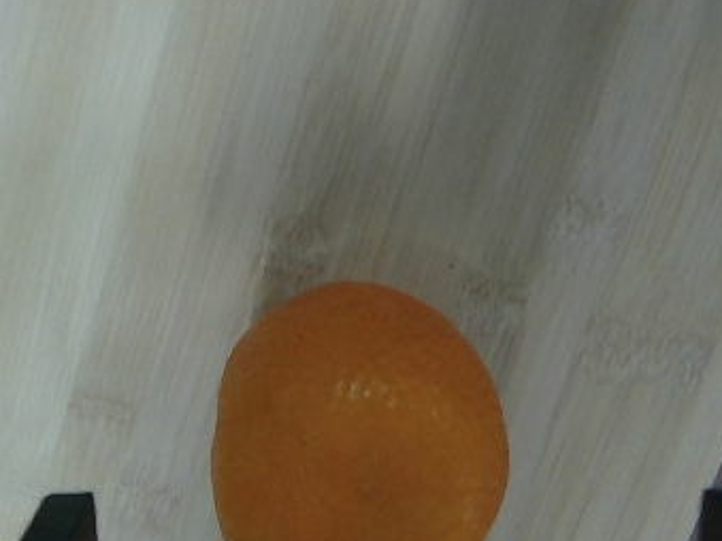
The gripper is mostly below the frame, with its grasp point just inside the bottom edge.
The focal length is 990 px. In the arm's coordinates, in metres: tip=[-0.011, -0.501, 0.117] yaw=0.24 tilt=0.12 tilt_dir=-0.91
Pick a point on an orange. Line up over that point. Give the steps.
Orange: pixel (361, 452)
Going straight down, the gripper lands at: (359, 375)
Gap right in the image: about 0.000 m
Gap up in the image: about -0.013 m
Image right, in the arm's axes = (cos(yaw), sin(yaw)) = (cos(0.24), sin(0.24)) = (0.971, 0.238)
Image up, in the arm's axes = (-sin(yaw), cos(yaw)) = (-0.238, 0.971)
Move = gap right * image right + gap up * image up = 0.000 * (0.971, 0.238) + (-0.013) * (-0.238, 0.971) = (0.003, -0.013) m
Goal = tip + move = (-0.011, -0.501) + (0.003, -0.013) = (-0.008, -0.514) m
Length of the move = sqrt(0.003^2 + (-0.013)^2) = 0.013 m
Lined up before the move (within 0.02 m)? 0.013 < 0.02, so yes
